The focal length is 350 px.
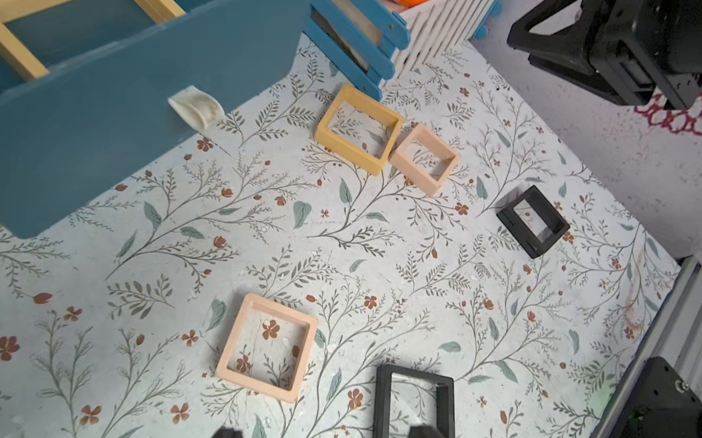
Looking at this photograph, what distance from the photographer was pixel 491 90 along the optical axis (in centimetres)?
59.8

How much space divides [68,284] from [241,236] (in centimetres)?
14.3

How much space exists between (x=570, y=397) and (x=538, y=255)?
0.157 m

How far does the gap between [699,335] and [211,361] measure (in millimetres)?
636

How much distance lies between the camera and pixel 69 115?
0.129 m

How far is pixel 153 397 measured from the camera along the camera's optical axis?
0.253 m

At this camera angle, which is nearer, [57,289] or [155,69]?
[155,69]

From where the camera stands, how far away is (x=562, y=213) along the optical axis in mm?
521

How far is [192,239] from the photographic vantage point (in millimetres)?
316

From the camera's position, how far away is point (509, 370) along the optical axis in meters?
0.374

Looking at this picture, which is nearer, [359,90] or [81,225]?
[81,225]

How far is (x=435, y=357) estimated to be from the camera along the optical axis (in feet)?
1.155

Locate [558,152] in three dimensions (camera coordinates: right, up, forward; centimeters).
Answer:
(33.1, 9.7, 58.4)

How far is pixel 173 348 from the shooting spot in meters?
0.272

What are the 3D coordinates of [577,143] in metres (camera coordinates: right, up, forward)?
(0.381, 0.117, 0.620)

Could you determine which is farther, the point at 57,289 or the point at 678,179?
the point at 678,179

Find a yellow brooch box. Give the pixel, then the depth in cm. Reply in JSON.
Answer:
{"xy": [61, 6], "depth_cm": 22.1}

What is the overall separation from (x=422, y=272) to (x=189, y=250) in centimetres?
24.4
